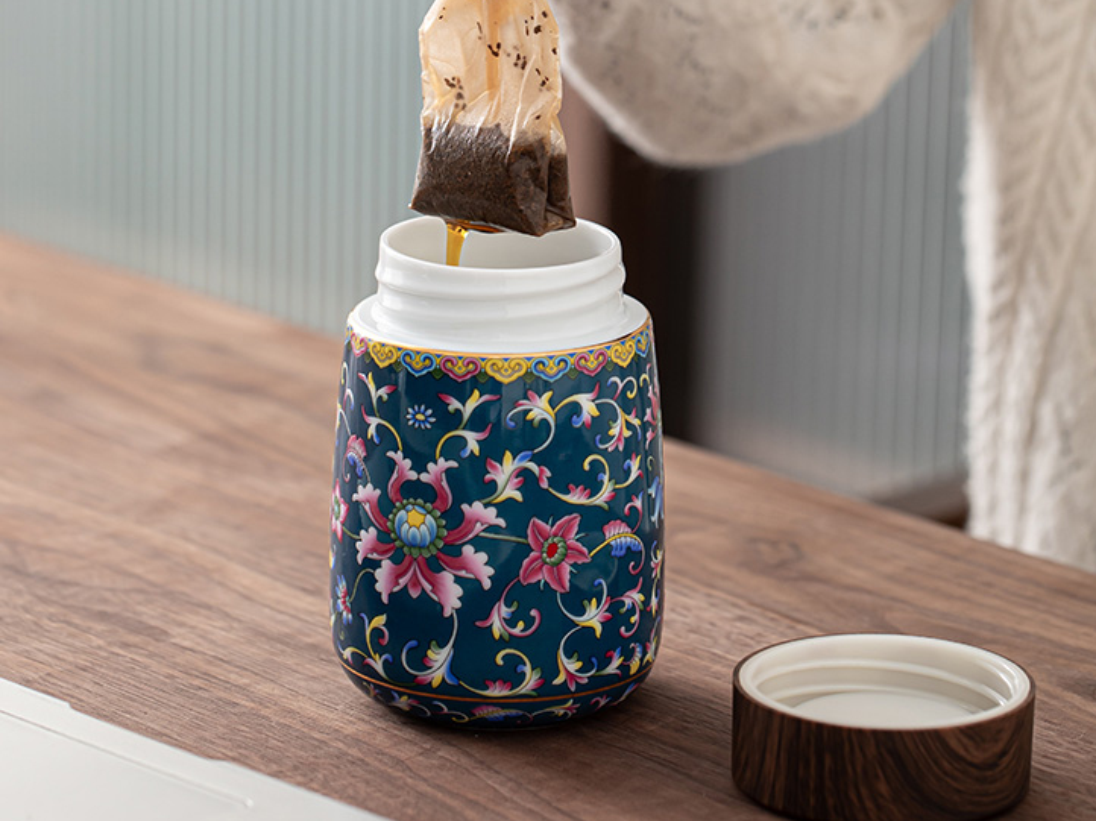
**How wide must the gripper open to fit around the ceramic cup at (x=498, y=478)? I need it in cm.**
~8cm.

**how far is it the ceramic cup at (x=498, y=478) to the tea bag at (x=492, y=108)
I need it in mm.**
~93mm.

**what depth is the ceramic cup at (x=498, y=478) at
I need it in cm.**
~62cm.

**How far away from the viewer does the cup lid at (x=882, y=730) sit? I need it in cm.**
~59cm.

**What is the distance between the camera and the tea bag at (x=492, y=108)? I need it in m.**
~0.65m.

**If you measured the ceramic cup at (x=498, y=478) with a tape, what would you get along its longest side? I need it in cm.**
~12cm.

